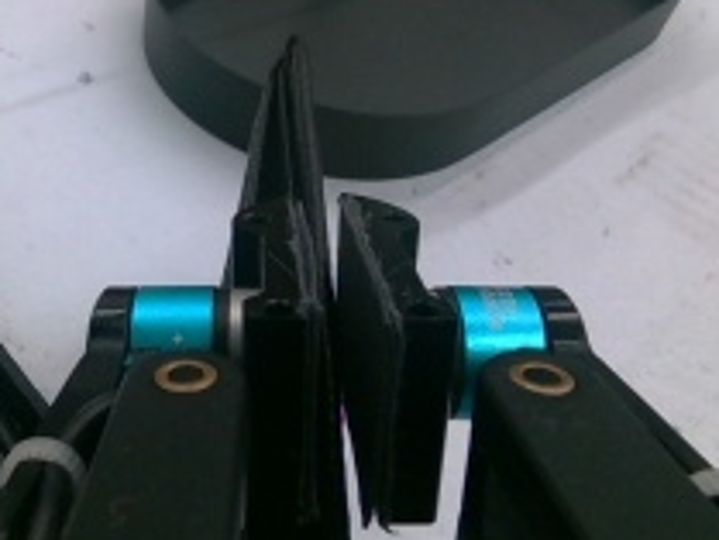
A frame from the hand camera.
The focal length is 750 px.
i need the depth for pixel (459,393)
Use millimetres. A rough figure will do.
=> 87 millimeters
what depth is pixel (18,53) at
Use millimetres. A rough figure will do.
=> 262 millimeters
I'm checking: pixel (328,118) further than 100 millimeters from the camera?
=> Yes
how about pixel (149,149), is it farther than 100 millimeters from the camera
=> Yes
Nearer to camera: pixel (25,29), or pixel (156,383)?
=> Pixel (156,383)
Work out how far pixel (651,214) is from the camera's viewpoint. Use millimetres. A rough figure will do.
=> 297 millimeters
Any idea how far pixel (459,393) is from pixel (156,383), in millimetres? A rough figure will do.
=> 35 millimeters
